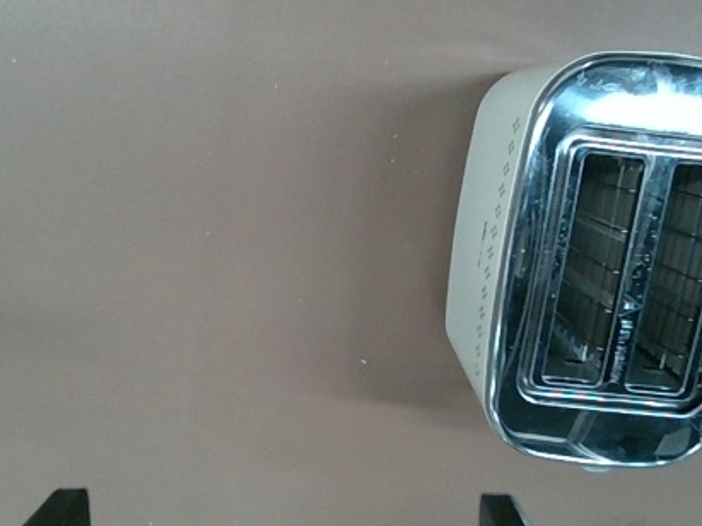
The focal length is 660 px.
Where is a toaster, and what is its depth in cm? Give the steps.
Position in the image: (624, 180)
Edge pixels: (577, 460), (645, 52)
Span in pixels = √((645 − 577)² + (460 − 52)²) = 414 px
Real span ≈ 24.5 cm
Distance from the camera = focal length × real span ÷ span in pixels = 660 × 24.5 ÷ 414 = 39.1 cm
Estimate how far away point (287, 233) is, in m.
0.561
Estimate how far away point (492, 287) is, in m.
0.404
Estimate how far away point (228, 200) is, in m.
0.555
